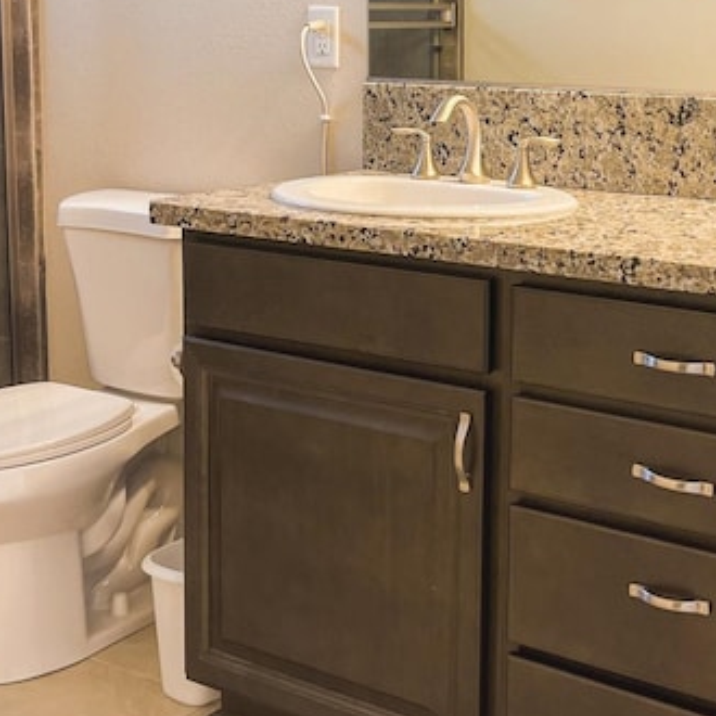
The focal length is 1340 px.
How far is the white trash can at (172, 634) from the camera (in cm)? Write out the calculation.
Opposite edges: (157, 548), (194, 709)
Actual size ≈ 27.7 cm
Apparent size = sqrt((194 - 157)^2 + (709 - 548)^2) = 165 px
Distance = focal length * actual size / apparent size = 1340 * 27.7 / 165 = 225.0 cm
